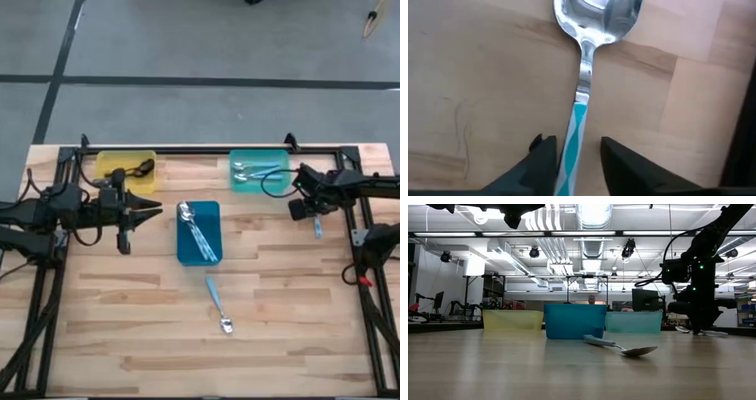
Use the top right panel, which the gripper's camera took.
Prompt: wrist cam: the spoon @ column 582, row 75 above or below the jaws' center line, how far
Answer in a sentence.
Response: You need 39 mm up.

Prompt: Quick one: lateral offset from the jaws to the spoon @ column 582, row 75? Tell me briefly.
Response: Probably 2 mm left.

